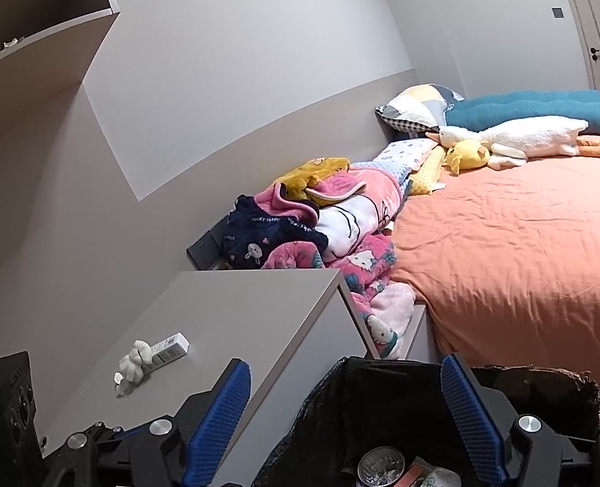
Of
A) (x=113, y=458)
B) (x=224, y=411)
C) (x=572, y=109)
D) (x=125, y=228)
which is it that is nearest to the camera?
(x=113, y=458)

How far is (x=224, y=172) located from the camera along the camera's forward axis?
912mm

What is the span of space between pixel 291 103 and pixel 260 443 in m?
1.139

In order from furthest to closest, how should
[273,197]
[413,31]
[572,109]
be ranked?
[413,31], [572,109], [273,197]

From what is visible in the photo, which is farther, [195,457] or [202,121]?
[202,121]

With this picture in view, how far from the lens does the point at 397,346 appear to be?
0.632m

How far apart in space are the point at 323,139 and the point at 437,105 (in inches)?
33.96

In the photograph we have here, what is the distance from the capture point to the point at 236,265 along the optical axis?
2.654 ft

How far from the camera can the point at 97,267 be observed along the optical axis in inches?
24.40

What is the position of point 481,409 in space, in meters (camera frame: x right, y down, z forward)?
(0.051, 0.047, 0.070)

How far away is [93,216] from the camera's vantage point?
0.617 meters

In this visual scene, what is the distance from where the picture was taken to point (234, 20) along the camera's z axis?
3.049ft

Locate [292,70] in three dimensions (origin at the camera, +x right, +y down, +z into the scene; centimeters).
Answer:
(-5.2, -70.8, 116.4)

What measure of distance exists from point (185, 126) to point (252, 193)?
0.310 meters

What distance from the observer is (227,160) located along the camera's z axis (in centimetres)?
92.2

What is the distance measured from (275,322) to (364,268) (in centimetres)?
40.3

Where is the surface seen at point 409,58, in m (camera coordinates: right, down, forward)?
(0.869, -1.643, 2.310)

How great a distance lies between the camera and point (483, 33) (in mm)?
1853

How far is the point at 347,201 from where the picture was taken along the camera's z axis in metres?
0.923

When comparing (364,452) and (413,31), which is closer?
(364,452)

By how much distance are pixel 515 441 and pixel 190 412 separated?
9.3 cm

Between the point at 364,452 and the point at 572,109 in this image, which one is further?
the point at 572,109

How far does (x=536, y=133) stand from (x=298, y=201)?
1123mm
